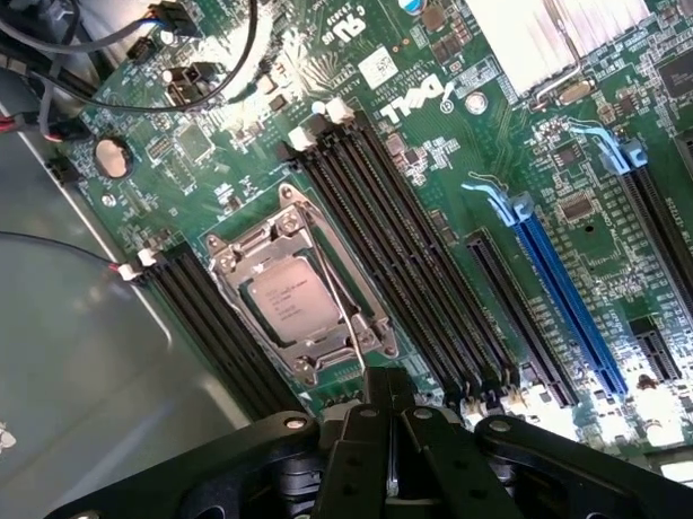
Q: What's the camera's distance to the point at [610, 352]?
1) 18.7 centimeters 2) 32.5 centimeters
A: 1)
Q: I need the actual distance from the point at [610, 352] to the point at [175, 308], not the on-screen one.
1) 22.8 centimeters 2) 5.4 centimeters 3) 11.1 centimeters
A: 1)
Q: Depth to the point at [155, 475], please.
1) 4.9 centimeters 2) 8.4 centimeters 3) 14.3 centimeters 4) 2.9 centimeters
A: 2)
